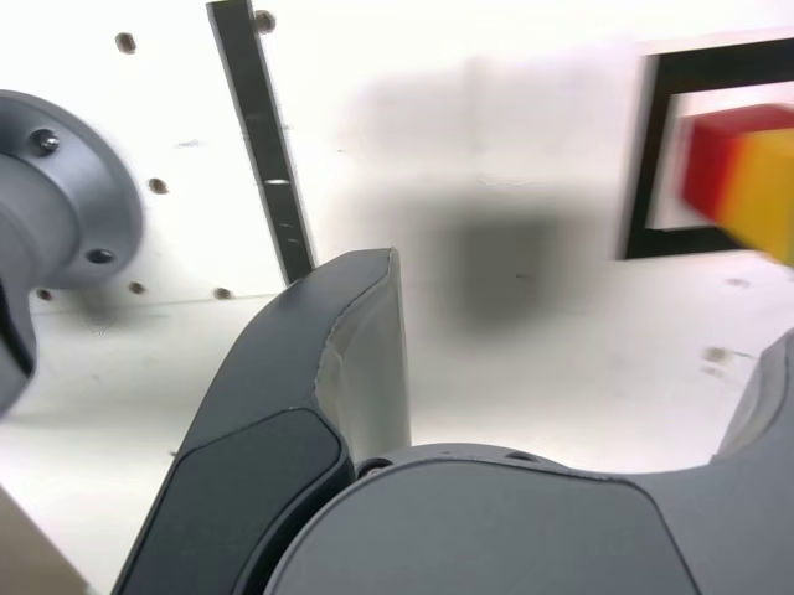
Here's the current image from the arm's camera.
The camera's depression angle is 56°.
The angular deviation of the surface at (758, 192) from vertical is 2°.
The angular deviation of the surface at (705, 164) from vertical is 1°.
